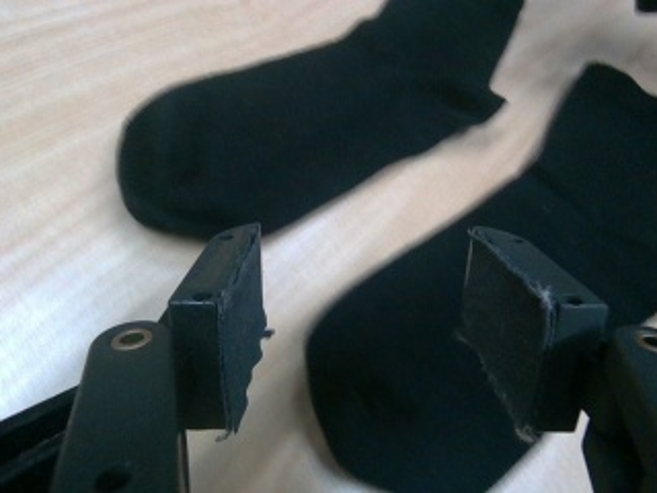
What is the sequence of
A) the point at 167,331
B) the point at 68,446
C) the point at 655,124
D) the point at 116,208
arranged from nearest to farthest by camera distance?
the point at 68,446 → the point at 167,331 → the point at 116,208 → the point at 655,124

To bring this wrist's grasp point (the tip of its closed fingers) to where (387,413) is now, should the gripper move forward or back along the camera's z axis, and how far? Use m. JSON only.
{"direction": "forward", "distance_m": 0.027}

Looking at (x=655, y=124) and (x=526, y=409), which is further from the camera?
(x=655, y=124)

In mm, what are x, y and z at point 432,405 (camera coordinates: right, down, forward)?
(34, 52, 145)

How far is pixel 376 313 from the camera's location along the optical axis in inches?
6.23

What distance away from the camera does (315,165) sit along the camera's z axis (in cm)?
18.6

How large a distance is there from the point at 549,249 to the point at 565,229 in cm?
1.6

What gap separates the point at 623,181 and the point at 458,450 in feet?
0.543

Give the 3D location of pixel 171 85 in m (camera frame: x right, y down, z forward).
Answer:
(-0.068, -0.070, 0.191)

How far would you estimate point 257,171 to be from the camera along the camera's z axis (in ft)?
0.575

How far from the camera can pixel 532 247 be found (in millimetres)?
94

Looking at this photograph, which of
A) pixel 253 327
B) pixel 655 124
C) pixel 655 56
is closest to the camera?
pixel 253 327

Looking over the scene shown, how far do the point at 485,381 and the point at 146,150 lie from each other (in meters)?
0.149

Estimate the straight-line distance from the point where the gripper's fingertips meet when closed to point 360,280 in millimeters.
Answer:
53

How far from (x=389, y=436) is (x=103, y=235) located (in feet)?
0.380

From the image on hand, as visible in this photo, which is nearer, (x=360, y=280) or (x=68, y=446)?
(x=68, y=446)

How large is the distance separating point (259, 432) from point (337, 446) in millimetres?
24

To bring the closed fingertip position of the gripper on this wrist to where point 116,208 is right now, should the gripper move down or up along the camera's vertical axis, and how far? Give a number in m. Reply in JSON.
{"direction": "up", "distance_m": 0.020}

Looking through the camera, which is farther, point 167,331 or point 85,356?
point 85,356

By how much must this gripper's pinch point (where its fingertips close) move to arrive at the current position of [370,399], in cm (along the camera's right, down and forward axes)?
(0.4, 4.2, 2.7)

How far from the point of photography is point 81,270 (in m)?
0.145

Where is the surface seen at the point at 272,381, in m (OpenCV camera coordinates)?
(-0.018, 0.043, 0.142)

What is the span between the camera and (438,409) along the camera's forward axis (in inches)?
5.71

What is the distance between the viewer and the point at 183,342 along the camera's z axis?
0.072 metres

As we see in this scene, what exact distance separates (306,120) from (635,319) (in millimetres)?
164

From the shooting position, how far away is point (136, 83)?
0.187 metres

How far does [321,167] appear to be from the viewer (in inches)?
7.34
